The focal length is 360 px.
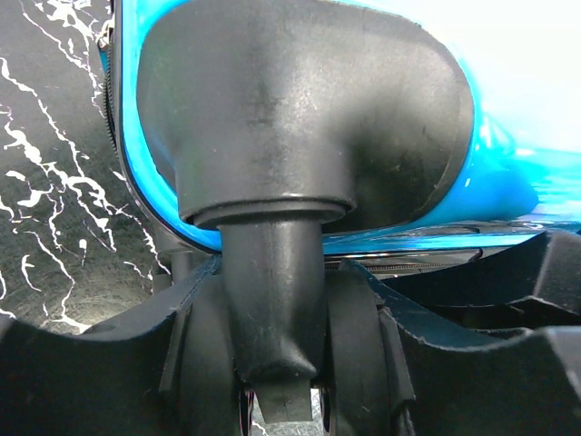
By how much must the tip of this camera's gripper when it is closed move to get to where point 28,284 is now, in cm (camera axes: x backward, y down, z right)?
(-10.3, 2.6, -18.8)

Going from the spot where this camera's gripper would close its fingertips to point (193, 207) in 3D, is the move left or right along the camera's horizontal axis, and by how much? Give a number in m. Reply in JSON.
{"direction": "left", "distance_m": 0.019}

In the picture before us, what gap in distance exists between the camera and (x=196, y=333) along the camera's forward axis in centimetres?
8.5

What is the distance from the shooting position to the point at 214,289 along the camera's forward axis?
0.09 metres

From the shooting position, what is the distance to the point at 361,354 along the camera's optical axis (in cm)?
8.3

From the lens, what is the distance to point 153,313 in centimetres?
8.7

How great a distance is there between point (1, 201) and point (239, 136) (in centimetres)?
26.8

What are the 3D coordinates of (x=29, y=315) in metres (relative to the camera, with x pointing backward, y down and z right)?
(-0.250, 0.067, -0.187)

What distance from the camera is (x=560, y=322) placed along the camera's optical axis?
8.8cm

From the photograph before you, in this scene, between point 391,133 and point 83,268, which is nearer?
point 391,133

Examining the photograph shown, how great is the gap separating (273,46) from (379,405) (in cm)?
7.9

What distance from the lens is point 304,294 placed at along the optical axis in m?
0.08

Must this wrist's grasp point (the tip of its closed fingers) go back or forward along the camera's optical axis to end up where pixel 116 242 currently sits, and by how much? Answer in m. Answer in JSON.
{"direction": "forward", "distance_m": 0.126}

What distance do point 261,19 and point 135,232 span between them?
24.6 centimetres

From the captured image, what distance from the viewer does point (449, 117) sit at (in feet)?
0.29

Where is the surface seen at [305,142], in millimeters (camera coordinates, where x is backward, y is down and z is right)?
(-75, -17, 3)

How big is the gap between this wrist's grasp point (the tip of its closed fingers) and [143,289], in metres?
0.17

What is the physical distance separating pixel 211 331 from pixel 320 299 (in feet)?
0.09

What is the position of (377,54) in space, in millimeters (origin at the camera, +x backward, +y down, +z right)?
(-78, -37, 19)

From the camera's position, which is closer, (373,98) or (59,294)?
(373,98)

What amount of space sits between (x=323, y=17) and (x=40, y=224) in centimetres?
27.1

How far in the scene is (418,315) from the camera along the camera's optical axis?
0.09m

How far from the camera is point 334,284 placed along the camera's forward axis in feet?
0.32

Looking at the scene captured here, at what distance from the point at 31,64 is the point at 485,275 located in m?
0.34

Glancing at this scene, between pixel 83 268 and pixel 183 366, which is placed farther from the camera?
pixel 83 268
